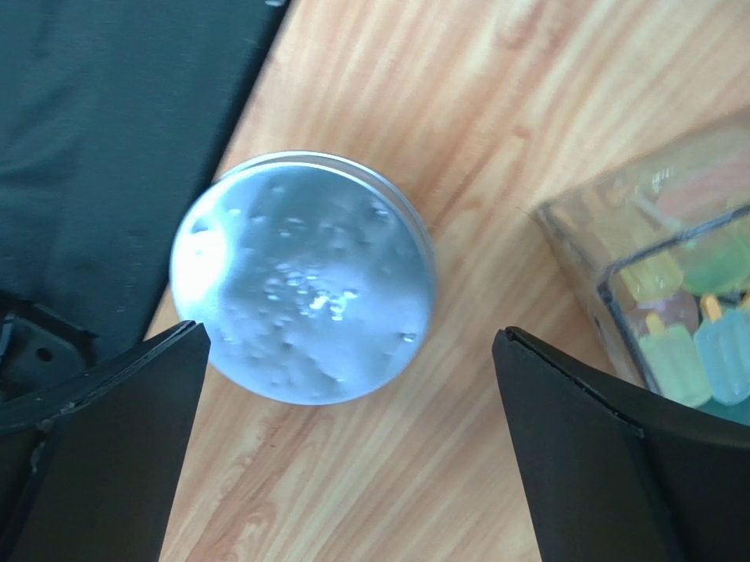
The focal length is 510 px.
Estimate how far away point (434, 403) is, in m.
0.185
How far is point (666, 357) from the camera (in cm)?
15.2
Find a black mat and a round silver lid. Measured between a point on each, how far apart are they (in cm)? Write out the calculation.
Black mat: at (34, 141), depth ≈ 16.1 cm
Round silver lid: at (304, 275), depth ≈ 15.9 cm
Gap in the image plane ≈ 9.7 cm
Depth gap = 16.1 - 15.9 = 0.2 cm
Total distance = √(gap in the image plane² + depth gap²) = √(9.7² + 0.2²) = 9.7 cm
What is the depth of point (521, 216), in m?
0.155
